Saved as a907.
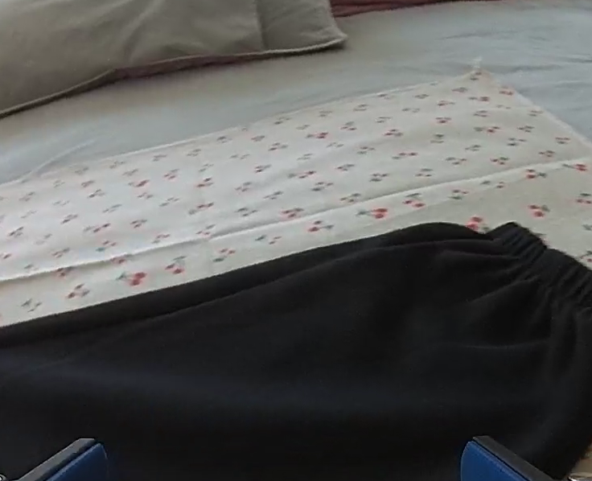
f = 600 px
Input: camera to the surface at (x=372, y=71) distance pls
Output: 637mm
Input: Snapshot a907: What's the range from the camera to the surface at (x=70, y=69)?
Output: 739mm
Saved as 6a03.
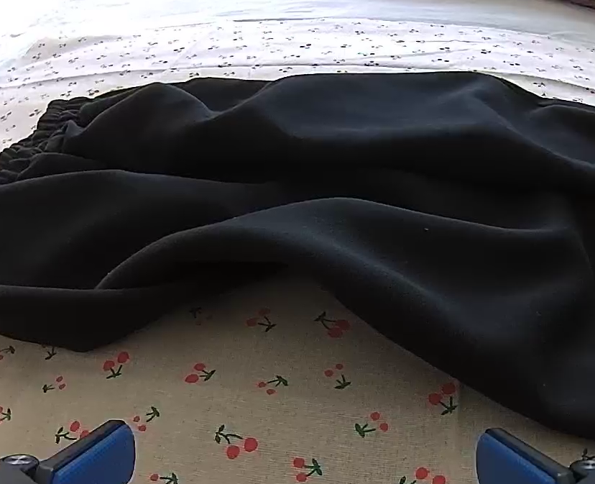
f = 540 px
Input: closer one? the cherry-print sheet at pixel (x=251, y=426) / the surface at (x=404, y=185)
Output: the cherry-print sheet at pixel (x=251, y=426)
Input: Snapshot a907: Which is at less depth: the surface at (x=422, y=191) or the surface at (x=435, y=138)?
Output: the surface at (x=422, y=191)
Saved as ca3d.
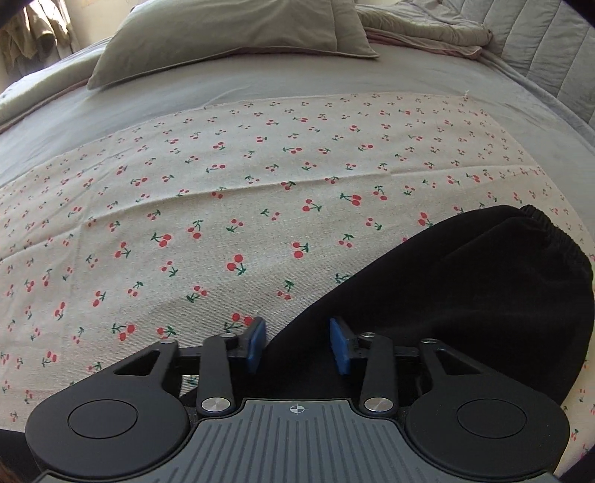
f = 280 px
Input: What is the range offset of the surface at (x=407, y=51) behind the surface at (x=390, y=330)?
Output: 441mm
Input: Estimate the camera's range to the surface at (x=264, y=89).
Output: 359mm
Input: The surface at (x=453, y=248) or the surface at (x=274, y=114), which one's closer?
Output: the surface at (x=453, y=248)
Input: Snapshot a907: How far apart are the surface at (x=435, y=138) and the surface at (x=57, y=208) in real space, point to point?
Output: 313mm
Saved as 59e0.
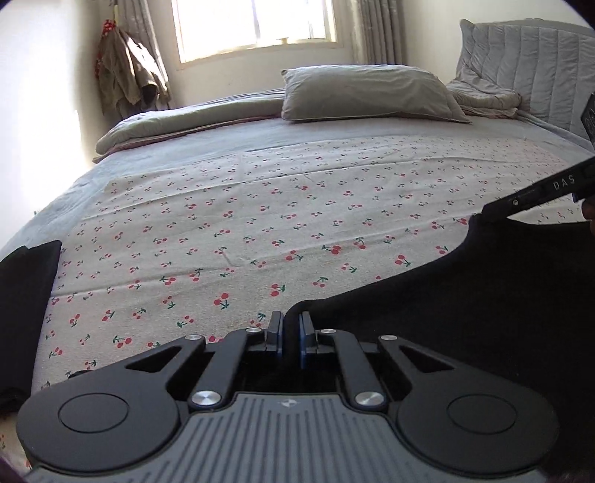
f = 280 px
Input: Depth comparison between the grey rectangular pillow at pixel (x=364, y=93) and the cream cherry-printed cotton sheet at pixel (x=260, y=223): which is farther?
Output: the grey rectangular pillow
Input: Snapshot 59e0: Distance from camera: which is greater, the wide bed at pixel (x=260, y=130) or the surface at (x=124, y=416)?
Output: the wide bed at pixel (x=260, y=130)
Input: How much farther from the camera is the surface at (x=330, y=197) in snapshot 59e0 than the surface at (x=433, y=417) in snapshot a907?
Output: 133mm
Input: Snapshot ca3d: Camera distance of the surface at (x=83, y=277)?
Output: 173mm
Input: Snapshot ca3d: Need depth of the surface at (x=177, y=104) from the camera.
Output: 335mm
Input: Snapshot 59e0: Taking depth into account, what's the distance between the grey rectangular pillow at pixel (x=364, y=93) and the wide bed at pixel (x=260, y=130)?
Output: 372mm
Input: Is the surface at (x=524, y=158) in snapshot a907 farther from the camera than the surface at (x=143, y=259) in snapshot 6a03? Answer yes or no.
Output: yes
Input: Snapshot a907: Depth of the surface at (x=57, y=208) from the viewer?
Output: 473mm
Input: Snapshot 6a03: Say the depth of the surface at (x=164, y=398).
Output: 232mm
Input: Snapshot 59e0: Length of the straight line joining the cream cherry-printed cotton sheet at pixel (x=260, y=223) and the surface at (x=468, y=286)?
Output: 226mm
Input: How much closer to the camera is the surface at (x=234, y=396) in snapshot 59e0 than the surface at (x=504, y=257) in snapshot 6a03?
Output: 180mm
